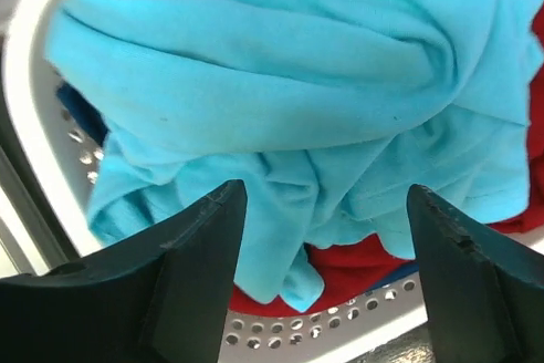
From the basket @ [265, 353], the jaws are off to the right as seen in the photo.
The position of the turquoise cloth @ [320, 41], relative to the basket @ [265, 353] in the camera's left/right, up/down and forward/back directions, is 3.1 cm right, 14.9 cm up and 7.9 cm back.
